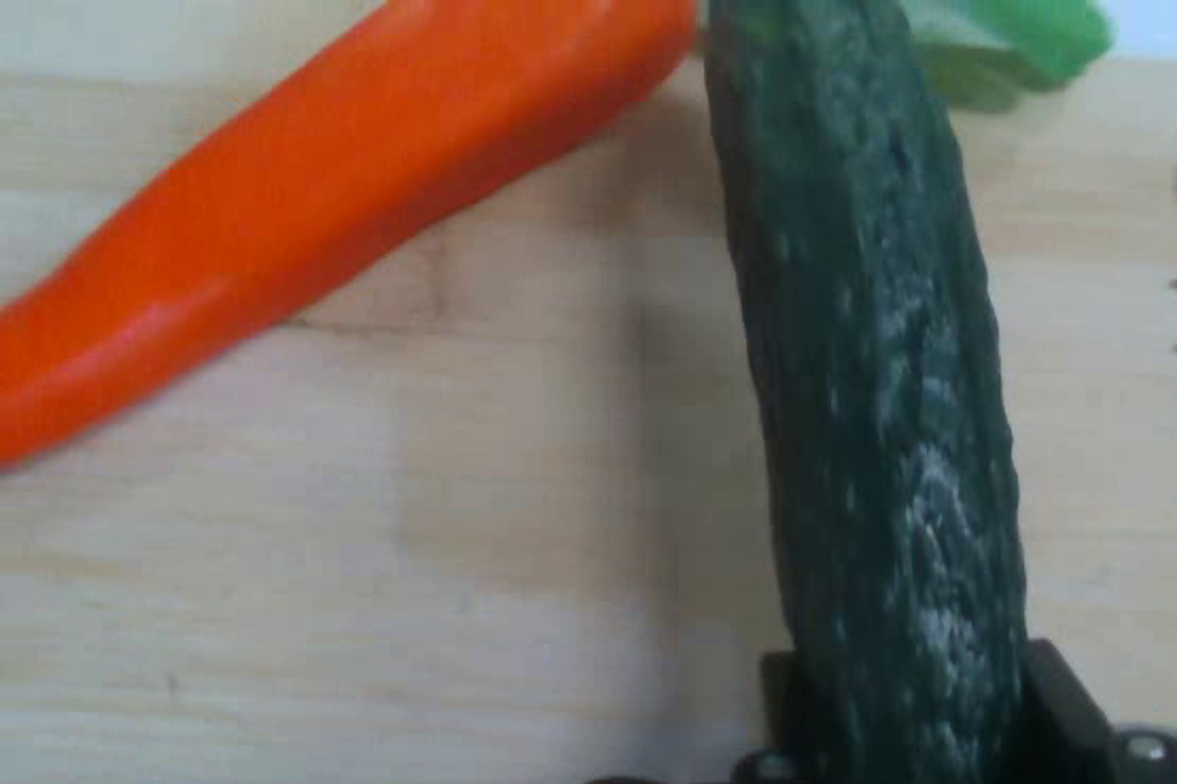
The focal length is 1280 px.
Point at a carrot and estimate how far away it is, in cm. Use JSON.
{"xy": [440, 100], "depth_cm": 22.9}
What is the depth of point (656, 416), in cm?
25.6
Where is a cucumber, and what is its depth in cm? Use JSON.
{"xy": [855, 248], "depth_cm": 16.6}
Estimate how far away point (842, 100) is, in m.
0.170
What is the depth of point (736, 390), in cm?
25.8
